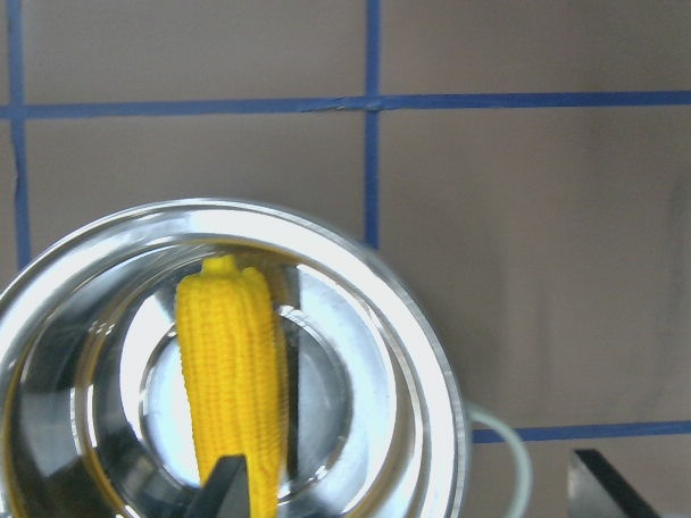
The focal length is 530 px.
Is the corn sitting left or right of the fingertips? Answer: Left.
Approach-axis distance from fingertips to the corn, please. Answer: 134mm.
